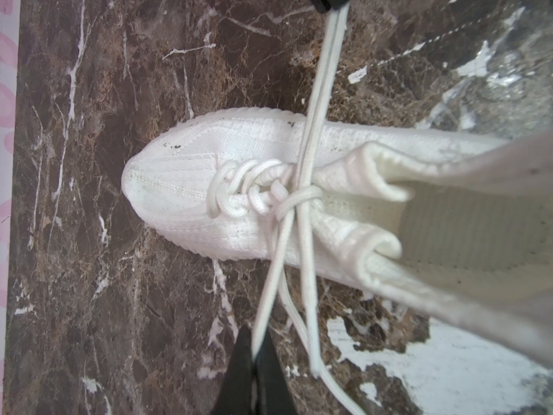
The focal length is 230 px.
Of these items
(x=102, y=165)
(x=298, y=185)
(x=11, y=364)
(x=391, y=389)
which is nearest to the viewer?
(x=298, y=185)

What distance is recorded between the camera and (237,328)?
16.0 cm

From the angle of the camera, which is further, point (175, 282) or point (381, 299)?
point (175, 282)

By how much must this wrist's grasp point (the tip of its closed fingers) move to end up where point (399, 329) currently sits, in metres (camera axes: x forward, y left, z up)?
(0.040, -0.076, -0.011)

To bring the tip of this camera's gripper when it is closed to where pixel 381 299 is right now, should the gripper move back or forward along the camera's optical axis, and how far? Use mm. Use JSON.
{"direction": "forward", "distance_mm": 44}

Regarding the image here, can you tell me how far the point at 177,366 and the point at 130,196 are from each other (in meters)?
0.125

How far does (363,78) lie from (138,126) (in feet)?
0.614

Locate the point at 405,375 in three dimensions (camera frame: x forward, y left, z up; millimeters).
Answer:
(131, -67, -83)

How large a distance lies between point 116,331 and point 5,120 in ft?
1.068

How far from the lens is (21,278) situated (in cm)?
24.1

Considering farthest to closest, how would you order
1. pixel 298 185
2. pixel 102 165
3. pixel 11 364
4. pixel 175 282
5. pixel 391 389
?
pixel 11 364
pixel 102 165
pixel 175 282
pixel 391 389
pixel 298 185

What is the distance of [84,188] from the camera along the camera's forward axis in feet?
0.713

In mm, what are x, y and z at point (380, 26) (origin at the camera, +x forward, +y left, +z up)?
(147, -61, 102)

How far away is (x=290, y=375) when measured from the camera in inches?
5.82

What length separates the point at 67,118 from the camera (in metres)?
0.234

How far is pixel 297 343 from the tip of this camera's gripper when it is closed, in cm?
6.6

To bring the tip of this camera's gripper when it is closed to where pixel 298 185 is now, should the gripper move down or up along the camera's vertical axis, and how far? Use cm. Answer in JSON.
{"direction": "up", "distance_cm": 5.8}

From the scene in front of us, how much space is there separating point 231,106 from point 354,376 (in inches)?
7.18

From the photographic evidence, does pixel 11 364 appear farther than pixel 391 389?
Yes

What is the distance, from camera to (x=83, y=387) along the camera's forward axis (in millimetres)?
200

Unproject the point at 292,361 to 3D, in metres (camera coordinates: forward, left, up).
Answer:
(0.148, -0.009, -0.090)

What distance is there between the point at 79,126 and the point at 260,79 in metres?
0.207

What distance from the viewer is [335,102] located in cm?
15.2

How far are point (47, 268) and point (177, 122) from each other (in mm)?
213

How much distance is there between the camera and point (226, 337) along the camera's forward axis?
6.37 inches

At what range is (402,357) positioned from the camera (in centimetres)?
13.2

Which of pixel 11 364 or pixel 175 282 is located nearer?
pixel 175 282
